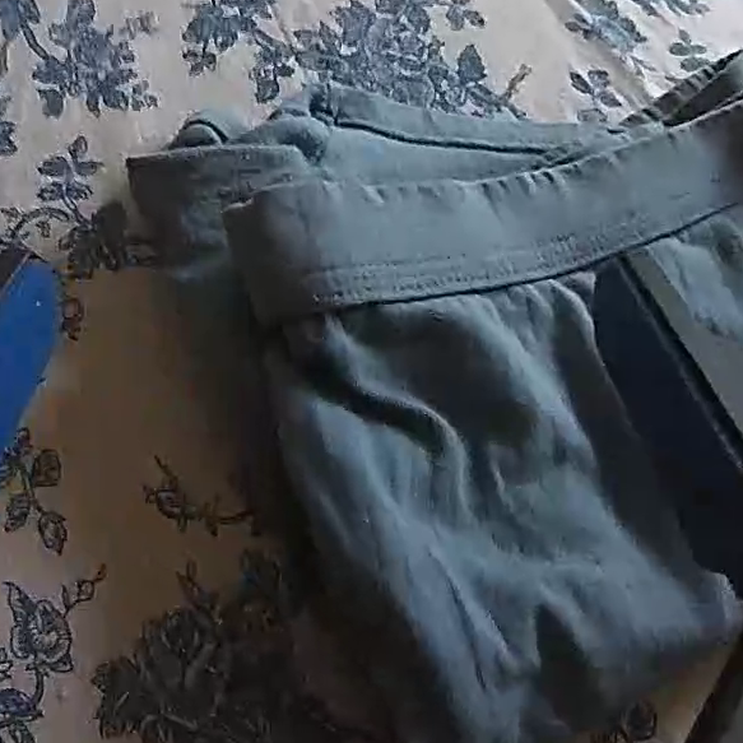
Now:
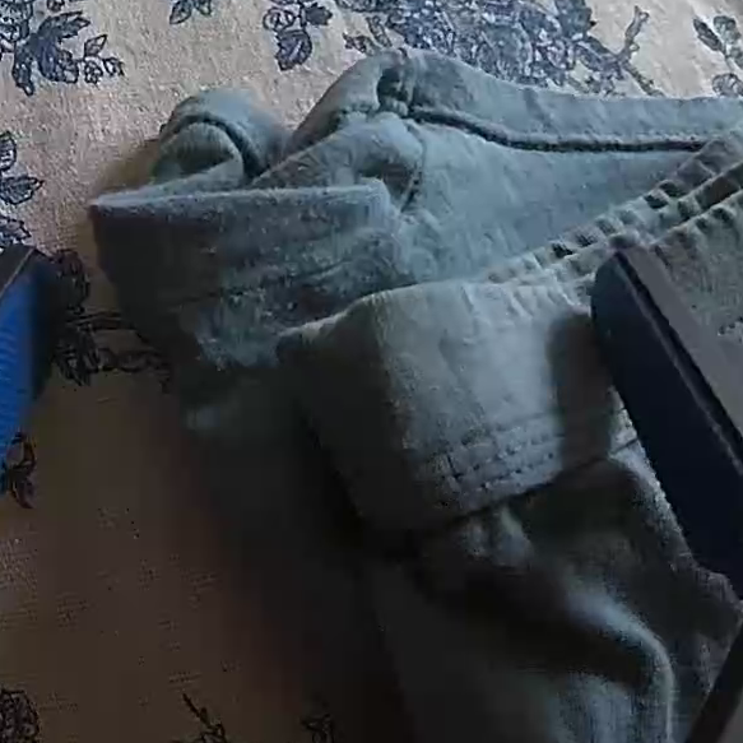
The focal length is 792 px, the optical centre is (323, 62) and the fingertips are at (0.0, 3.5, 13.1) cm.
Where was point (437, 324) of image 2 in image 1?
[300, 203]
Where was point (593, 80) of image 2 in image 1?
[477, 112]
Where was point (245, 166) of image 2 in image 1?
[223, 149]
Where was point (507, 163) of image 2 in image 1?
[400, 150]
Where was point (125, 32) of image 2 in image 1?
[159, 80]
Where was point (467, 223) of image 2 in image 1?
[356, 174]
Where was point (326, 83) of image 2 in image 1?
[280, 105]
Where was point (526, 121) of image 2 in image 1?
[421, 129]
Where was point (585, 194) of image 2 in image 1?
[455, 170]
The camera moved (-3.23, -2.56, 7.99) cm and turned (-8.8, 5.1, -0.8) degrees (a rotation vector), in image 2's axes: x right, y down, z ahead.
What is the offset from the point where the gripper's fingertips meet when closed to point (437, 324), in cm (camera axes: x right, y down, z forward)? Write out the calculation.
Match in image 1: (300, 203)
Lens distortion: small
Without the rotation = (300, 203) rotated by (8.8, -5.1, 0.8) degrees = (229, 80)
Parallax in y = 80 - 324 = -244 px
Pixels from centre = 80 - 62 = 18 px
Depth = (focal length * move down - pixels from centre * move ahead) / parallax = (792 * (-2.56) - 18 * 7.99) / (-244) = (-2027.52 - 143.82) / (-244) = -2171.34 / (-244) = 8.9 cm
Right of the camera: about 1.3 cm
Down from the camera: about 3.1 cm
Offset = (right, down, depth) - fingertips = (1.3, 3.1, 8.9) - (0.0, 3.5, 13.1) = (1.3, -0.4, -4.2) cm
Between the fingers? maybe
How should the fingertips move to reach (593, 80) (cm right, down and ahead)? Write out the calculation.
Match in image 1: (477, 112)
Lens distortion: small
Without the rotation = (477, 112) rotated by (8.8, -5.1, 0.8) degrees = (405, -8)
Parallax in x = 405 - 593 = -188 px
Pixels from centre = 405 - 323 = 82 px
Depth = (focal length * move right - pixels from centre * move ahead) / parallax = (792 * (-3.23) - 82 * 7.99) / (-188) = (-2558.16 - 655.18) / (-188) = -3213.34 / (-188) = 17.1 cm
Right of the camera: about 6.1 cm
Down from the camera: about 0.4 cm
Offset = (right, down, depth) - fingertips = (6.1, 0.4, 17.1) - (0.0, 3.5, 13.1) = (6.1, -3.1, 4.0) cm
Between the fingers? no
